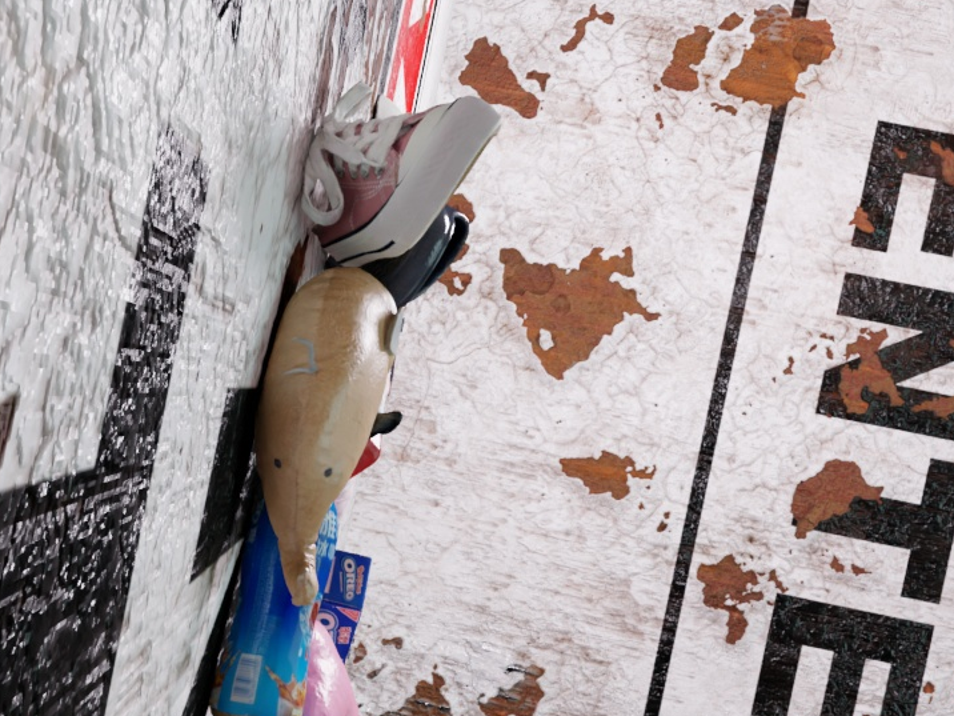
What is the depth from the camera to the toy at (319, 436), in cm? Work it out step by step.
Edge pixels: (368, 272), (289, 594)
Actual size across the view ~ 21.4 cm
Size in pixels = sqrt((368 - 289)**2 + (594 - 272)**2) = 332 px
Focal length ~ 1220 px
Depth = focal length * actual size / size in pixels = 1220 * 21.4 / 332 = 78.6 cm
